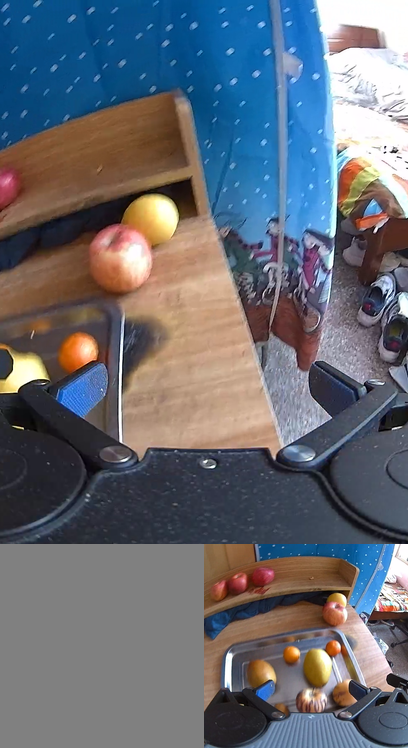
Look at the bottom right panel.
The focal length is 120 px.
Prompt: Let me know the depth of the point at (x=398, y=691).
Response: approximately 7 cm

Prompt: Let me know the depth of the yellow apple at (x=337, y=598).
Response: approximately 31 cm

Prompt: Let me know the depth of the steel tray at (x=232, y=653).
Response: approximately 24 cm

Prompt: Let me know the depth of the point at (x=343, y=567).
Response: approximately 32 cm

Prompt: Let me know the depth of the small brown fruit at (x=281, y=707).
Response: approximately 18 cm

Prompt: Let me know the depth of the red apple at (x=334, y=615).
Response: approximately 27 cm

